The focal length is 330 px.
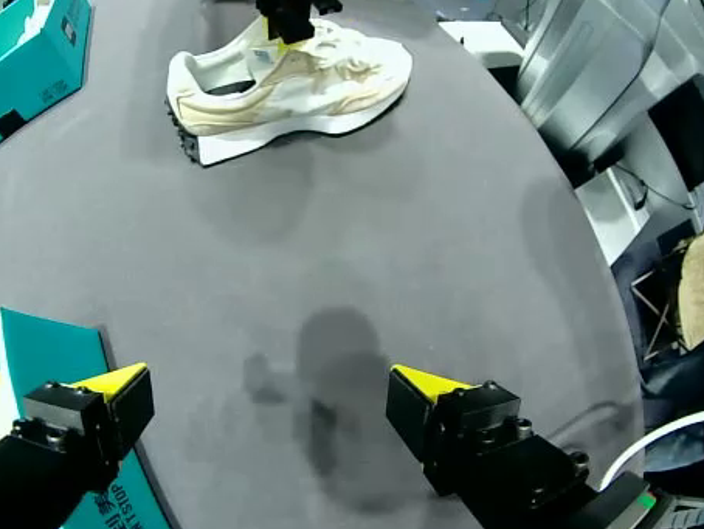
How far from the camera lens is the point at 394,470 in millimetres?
267

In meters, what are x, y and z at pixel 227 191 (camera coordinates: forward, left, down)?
(0.317, 0.128, -0.076)

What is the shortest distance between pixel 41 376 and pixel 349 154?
0.36m

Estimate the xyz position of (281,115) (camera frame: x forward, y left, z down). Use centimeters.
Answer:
(29.5, 6.5, -14.7)

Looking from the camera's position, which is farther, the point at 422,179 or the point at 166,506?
the point at 422,179

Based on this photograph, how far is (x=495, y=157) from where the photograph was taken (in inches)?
14.93

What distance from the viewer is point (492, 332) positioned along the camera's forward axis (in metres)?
0.32

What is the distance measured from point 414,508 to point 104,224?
449 mm

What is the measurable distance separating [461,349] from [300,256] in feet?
0.60

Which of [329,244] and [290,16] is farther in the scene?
[329,244]

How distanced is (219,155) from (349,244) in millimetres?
166

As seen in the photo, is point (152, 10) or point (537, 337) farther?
point (152, 10)

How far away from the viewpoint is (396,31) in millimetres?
431

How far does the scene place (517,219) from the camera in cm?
35.9

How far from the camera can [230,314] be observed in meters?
0.28

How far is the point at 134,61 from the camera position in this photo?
1.170 feet

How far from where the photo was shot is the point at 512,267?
1.117 feet

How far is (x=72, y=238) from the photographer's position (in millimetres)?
274

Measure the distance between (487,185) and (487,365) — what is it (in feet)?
0.67

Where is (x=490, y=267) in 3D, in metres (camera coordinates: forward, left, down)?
(0.336, -0.152, 0.004)

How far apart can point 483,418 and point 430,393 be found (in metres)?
0.02

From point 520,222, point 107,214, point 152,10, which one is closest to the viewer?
point 107,214

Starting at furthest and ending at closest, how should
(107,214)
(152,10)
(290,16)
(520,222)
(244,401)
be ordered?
(152,10)
(520,222)
(107,214)
(244,401)
(290,16)
